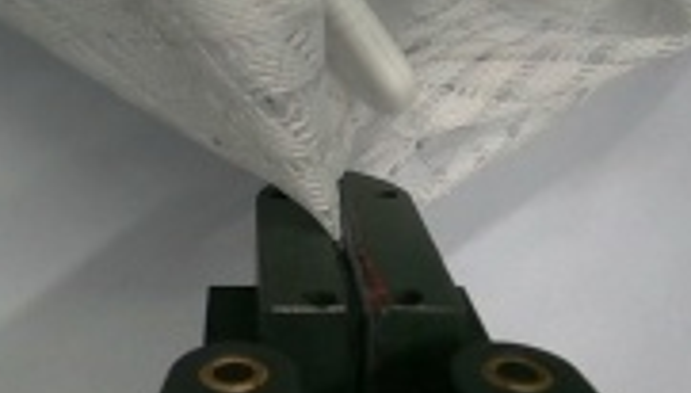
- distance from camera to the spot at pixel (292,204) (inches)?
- 3.7 in
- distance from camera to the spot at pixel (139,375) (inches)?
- 4.6 in
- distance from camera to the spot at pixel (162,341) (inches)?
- 4.7 in
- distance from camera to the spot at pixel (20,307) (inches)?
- 4.5 in
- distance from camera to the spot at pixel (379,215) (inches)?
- 3.6 in
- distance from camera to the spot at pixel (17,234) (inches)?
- 4.6 in
